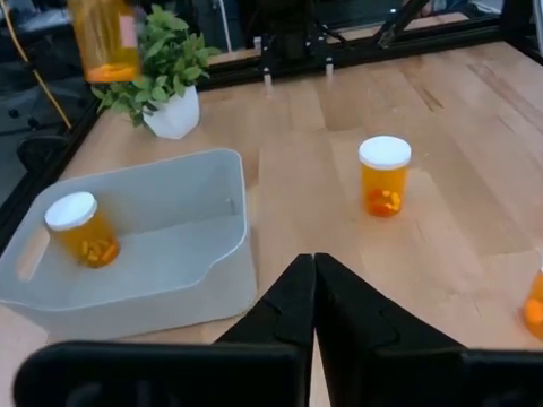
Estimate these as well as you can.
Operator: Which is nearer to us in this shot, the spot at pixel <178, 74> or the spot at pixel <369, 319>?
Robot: spot at pixel <369, 319>
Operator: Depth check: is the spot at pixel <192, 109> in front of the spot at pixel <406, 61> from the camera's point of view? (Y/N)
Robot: Y
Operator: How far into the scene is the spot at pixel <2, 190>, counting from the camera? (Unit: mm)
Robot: 2057
